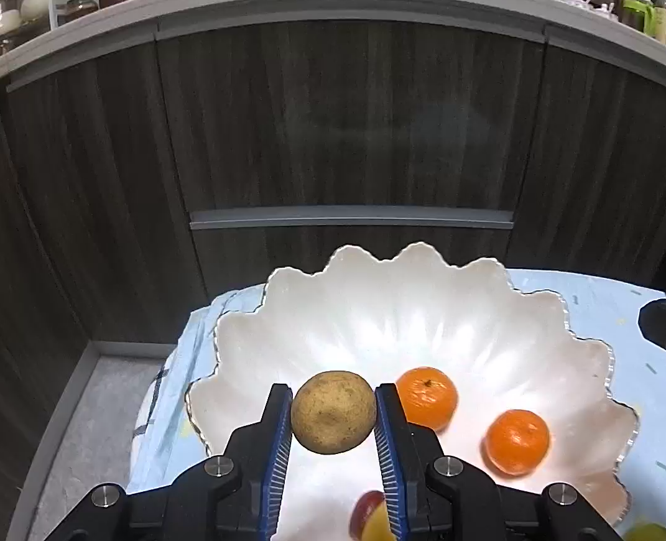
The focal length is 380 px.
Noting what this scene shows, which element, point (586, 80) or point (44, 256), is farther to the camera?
point (44, 256)

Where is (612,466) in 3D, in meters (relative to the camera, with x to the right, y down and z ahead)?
(0.170, 0.114, 0.161)

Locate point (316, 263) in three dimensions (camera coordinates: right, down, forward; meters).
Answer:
(-0.031, -0.012, 0.701)

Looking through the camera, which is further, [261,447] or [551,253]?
[551,253]

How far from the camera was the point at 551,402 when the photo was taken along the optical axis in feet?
0.797

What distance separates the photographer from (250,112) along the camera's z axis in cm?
53.6

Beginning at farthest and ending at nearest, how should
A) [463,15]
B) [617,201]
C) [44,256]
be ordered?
1. [44,256]
2. [617,201]
3. [463,15]

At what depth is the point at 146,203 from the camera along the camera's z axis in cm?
62.1

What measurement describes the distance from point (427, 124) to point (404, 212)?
0.159 meters

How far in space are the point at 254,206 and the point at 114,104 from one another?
1.004 ft

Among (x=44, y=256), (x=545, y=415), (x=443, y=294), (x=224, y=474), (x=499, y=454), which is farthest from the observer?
(x=44, y=256)

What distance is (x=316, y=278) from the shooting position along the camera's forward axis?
11.95 inches

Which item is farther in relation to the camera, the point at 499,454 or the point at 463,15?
the point at 463,15

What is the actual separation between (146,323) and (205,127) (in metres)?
0.492

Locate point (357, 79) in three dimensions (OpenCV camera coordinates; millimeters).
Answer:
(35, -279, 506)

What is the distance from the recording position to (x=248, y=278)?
0.720 m

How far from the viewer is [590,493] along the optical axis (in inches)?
6.33

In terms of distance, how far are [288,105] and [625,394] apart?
1.830ft

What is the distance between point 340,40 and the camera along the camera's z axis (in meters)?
0.470

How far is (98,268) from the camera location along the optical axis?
0.708 m

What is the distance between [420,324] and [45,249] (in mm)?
805

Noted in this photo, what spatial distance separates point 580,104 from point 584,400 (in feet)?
1.700

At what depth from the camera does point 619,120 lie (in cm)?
49.8
